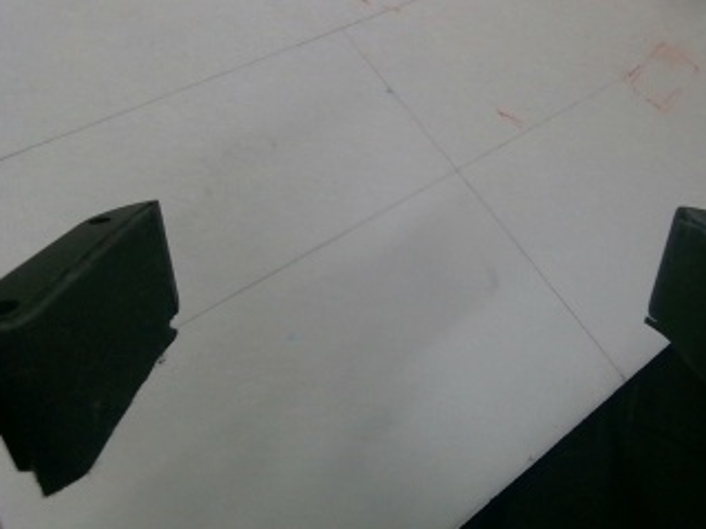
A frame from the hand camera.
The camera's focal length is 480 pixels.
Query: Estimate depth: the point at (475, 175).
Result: 20.5 centimeters
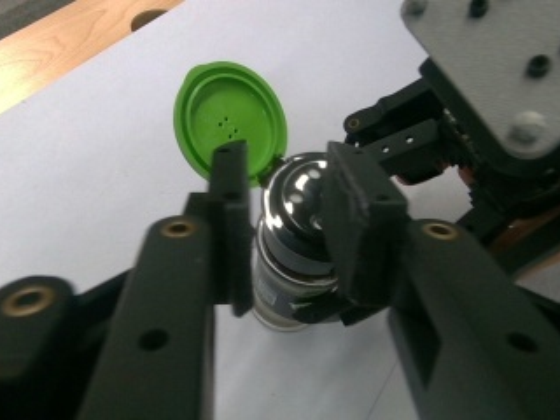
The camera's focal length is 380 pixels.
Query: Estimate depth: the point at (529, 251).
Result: 12.5 centimeters
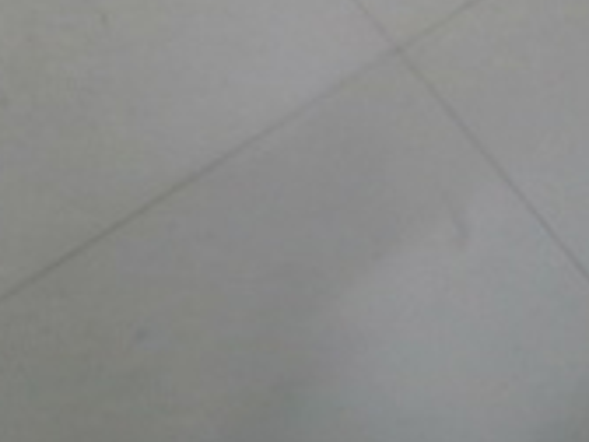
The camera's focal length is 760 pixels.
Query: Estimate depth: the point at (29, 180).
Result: 18.0 centimeters
